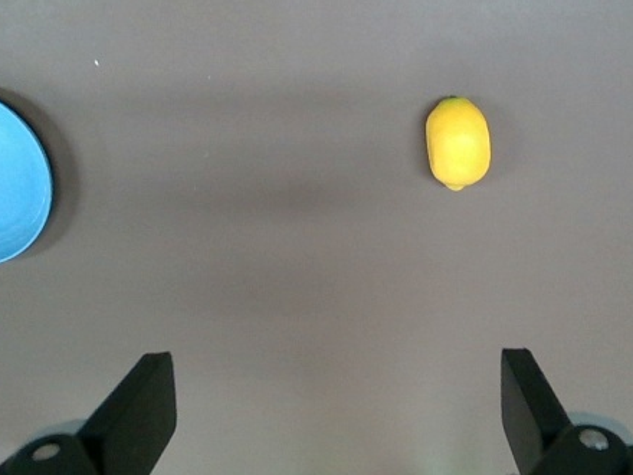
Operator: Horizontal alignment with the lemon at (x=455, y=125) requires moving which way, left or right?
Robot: right
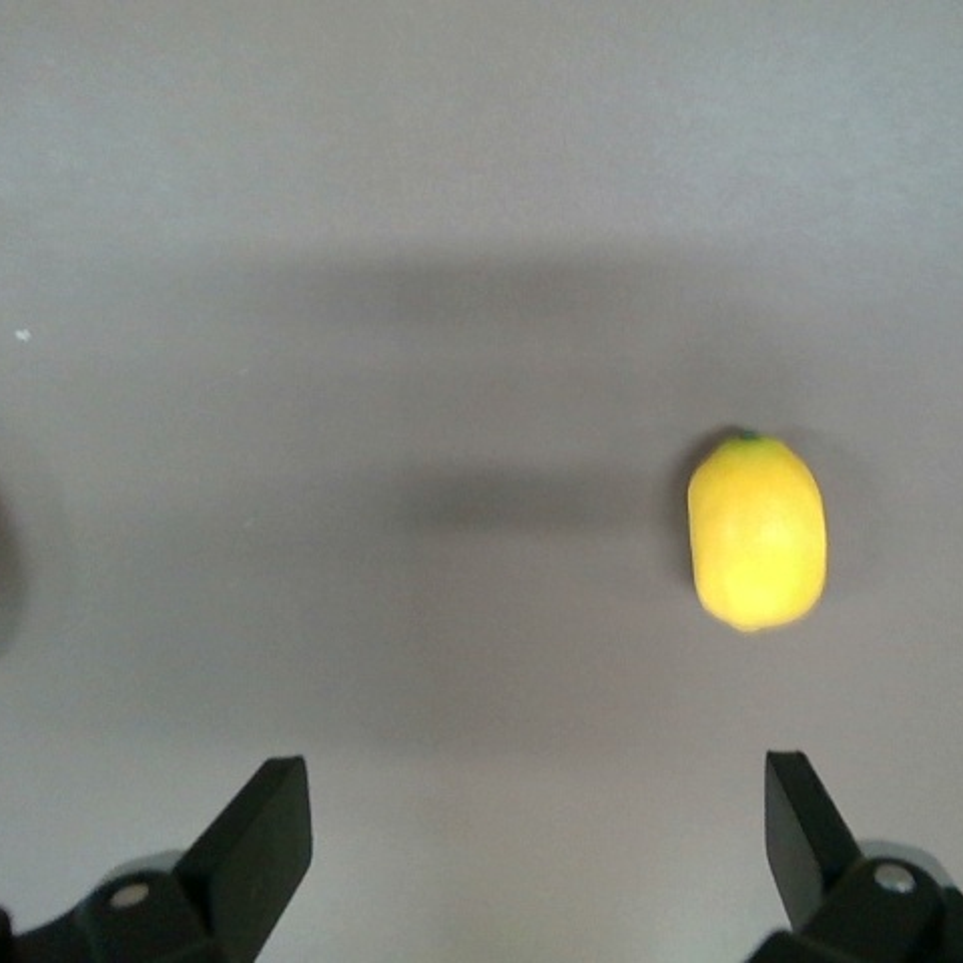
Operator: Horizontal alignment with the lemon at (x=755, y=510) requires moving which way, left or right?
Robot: right
